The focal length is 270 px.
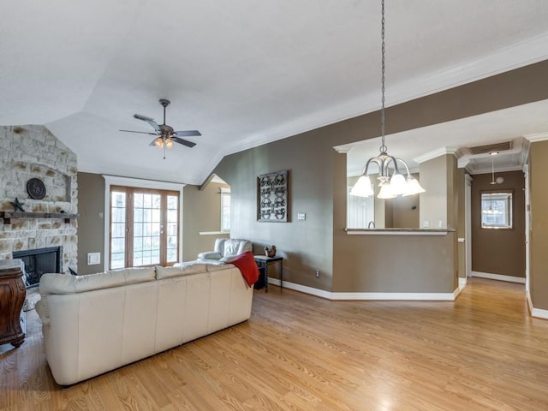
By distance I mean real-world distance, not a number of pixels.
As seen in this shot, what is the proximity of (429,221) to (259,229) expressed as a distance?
3.10 m

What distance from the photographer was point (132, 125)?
16.3ft

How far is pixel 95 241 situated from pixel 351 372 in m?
5.51

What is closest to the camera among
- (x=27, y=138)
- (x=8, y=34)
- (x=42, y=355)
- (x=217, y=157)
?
(x=8, y=34)

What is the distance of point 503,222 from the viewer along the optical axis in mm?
5840

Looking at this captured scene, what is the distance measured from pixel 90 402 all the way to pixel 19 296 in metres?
1.48

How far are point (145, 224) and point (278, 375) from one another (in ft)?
17.4

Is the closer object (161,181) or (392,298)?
(392,298)

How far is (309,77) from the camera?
129 inches

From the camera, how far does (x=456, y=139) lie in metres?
3.90

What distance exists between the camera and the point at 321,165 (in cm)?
445

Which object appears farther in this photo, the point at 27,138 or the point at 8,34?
the point at 27,138

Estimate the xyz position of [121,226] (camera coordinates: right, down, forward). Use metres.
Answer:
(-3.38, 0.46, 6.03)

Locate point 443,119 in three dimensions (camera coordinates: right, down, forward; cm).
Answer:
(198, -100, 318)

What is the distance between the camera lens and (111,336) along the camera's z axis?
2.18m

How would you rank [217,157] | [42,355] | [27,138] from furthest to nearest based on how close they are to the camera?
[217,157] > [27,138] > [42,355]

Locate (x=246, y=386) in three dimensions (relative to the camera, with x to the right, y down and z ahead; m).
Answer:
(-0.21, 1.37, 2.07)

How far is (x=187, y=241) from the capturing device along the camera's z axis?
23.4 feet

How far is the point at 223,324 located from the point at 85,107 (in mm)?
3771

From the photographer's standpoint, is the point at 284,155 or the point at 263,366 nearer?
the point at 263,366

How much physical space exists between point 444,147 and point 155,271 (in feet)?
14.8

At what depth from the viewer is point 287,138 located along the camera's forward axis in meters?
4.99

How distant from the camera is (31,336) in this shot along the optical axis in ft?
9.48
